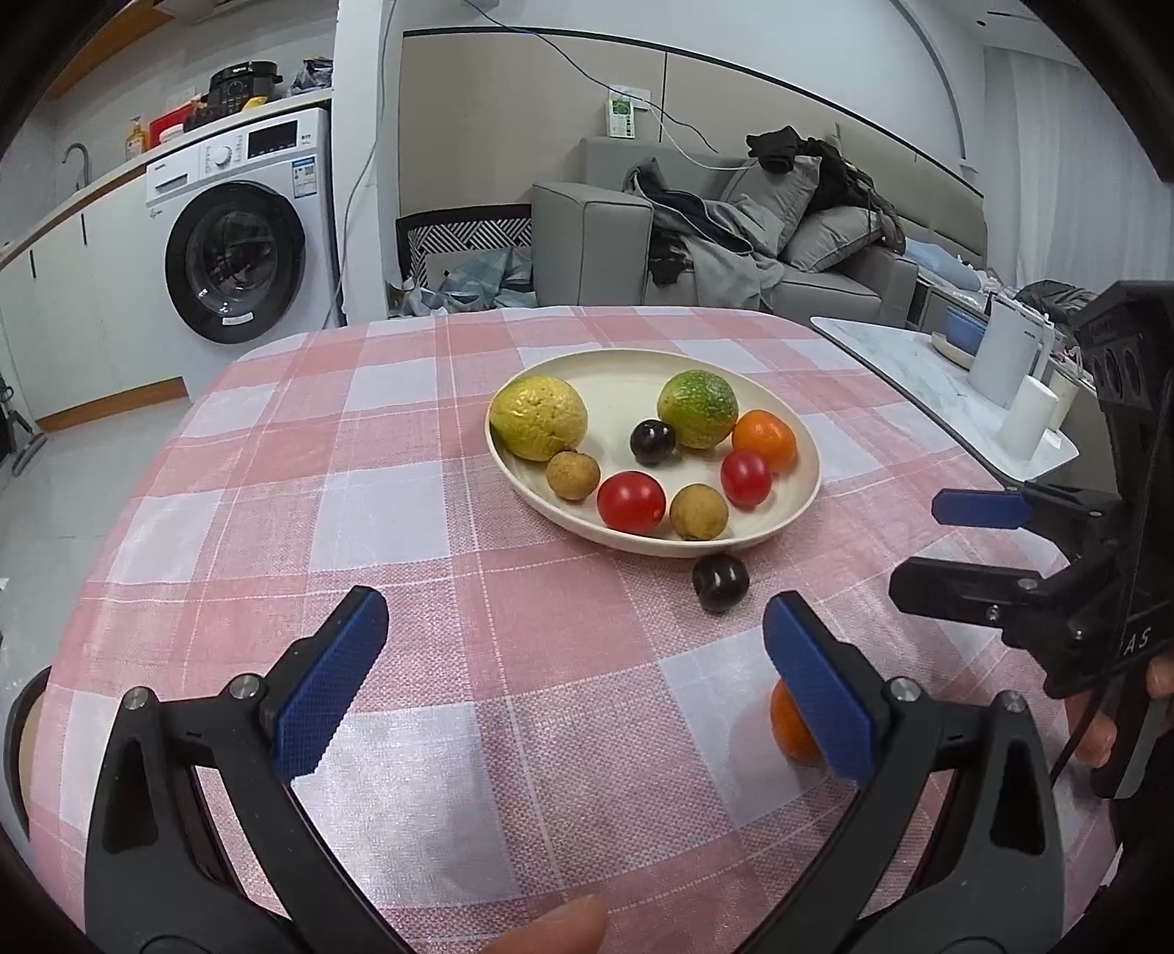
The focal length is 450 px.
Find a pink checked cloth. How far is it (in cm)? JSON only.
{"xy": [552, 730], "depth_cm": 13.8}
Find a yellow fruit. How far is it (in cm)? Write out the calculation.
Location: (536, 415)
Endpoints: (503, 441), (576, 392)
Size in the image = √((576 - 503)² + (441 - 392)²) = 88 px
True size ≈ 4.6 cm
Distance from the camera = focal length · true size / size in the image = 450 · 4.6 / 88 = 23.5 cm
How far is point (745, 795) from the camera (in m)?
0.116
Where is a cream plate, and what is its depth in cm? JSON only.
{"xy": [617, 382], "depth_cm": 32.8}
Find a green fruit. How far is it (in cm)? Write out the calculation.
Location: (698, 405)
Endpoints: (675, 375), (723, 440)
Size in the image = √((723 - 675)² + (440 - 375)²) = 81 px
True size ≈ 4.6 cm
Distance from the camera = focal length · true size / size in the image = 450 · 4.6 / 81 = 25.6 cm
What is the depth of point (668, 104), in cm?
137.8
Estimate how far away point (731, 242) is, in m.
1.126
